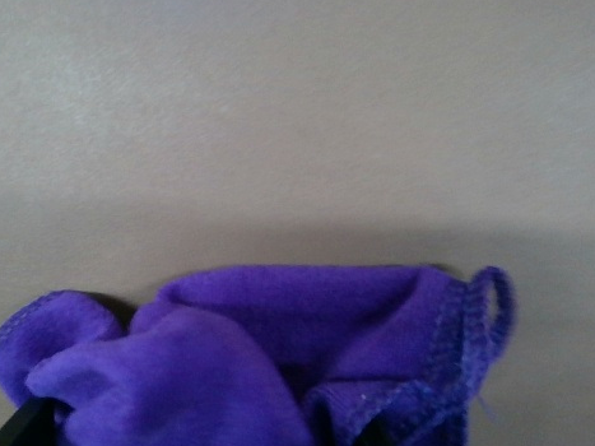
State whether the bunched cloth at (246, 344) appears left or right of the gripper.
right
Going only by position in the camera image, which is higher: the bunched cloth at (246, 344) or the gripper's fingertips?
the bunched cloth at (246, 344)
